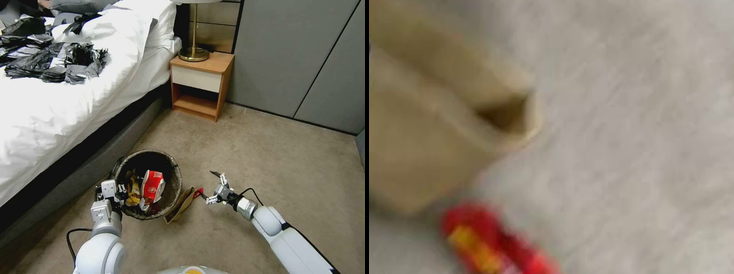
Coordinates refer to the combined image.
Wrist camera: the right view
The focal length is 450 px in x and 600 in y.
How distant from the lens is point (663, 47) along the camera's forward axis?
1.418 ft

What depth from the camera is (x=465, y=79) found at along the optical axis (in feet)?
0.786

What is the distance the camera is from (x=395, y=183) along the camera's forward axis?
241mm

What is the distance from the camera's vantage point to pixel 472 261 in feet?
0.851

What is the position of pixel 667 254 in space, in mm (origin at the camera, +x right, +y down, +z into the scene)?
(80, 60, 326)

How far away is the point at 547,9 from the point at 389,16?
0.180 m

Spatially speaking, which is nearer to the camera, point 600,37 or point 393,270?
point 393,270

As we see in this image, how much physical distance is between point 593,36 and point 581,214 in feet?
0.444

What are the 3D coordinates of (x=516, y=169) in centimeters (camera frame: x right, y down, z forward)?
(-2.3, 1.5, 30.4)

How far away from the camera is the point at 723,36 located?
1.598 ft

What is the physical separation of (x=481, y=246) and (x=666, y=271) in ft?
0.431

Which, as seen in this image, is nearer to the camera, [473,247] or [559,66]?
[473,247]

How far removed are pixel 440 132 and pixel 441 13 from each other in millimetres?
132

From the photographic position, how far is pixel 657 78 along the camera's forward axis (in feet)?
1.334

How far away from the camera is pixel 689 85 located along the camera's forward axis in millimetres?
423

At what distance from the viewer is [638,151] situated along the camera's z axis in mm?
359

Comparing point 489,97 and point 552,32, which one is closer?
point 489,97
